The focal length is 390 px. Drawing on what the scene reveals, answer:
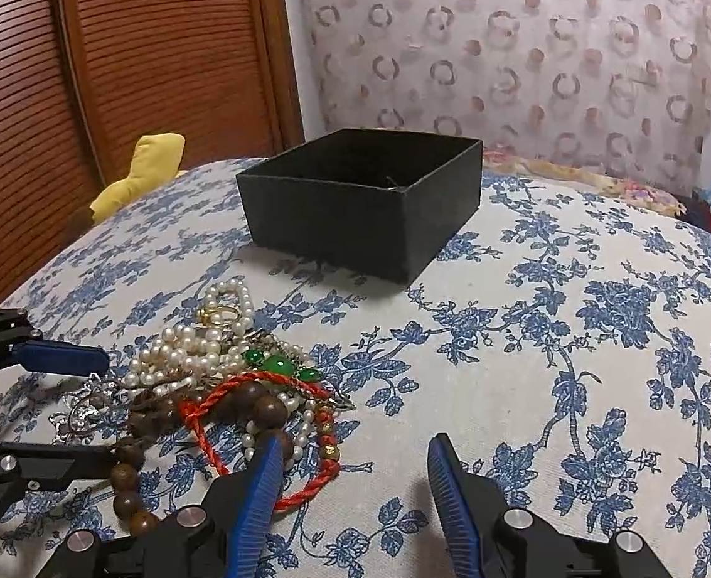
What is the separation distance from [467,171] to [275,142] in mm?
1282

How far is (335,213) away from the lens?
0.216 m

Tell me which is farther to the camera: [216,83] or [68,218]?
[216,83]

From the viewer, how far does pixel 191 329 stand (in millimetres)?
184

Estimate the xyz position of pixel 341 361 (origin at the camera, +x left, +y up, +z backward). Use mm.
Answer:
(7, -33, -177)

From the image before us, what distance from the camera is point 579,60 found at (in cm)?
143.6

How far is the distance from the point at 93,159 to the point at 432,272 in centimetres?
94.0

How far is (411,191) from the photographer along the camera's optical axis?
0.188m

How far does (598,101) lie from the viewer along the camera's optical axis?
150.2cm

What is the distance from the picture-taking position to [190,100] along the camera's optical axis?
97.8 cm

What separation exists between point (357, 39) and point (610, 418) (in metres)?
2.301

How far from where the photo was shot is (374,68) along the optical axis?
1.951 metres

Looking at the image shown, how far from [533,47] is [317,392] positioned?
2.081 m

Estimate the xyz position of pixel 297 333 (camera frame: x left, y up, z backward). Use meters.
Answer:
(0.030, -0.022, -0.195)

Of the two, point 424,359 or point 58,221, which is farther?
point 58,221

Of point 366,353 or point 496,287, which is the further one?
point 496,287

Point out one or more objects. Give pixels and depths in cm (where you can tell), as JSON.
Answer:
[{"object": "red cord bracelet", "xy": [296, 490]}, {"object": "slatted wooden door", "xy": [45, 82]}, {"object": "yellow cushion", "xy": [139, 176], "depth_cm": 62.8}]

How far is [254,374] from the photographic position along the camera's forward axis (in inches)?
6.13
